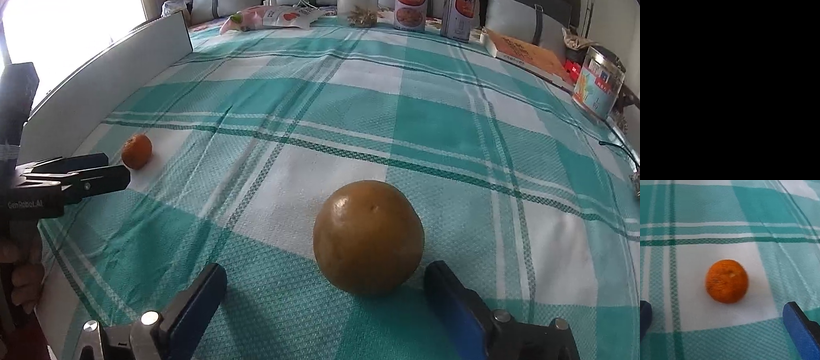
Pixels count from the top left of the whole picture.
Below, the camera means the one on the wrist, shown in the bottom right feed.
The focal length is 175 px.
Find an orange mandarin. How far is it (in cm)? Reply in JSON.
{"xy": [727, 281], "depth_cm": 11.8}
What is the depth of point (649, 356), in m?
0.10
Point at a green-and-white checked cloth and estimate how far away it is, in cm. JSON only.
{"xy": [691, 203], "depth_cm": 19.1}
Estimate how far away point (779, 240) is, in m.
0.18
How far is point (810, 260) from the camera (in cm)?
17.1
